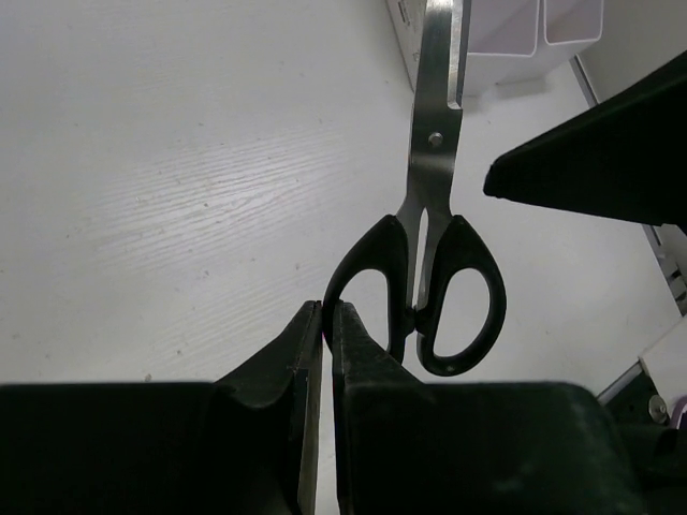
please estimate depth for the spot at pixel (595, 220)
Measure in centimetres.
48.5 centimetres
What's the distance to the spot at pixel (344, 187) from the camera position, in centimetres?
35.8 centimetres
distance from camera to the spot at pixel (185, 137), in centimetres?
31.2 centimetres
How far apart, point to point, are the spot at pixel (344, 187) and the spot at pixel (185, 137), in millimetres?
130 millimetres
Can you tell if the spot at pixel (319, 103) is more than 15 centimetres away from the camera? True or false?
true
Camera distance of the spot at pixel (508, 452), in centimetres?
3.1 centimetres
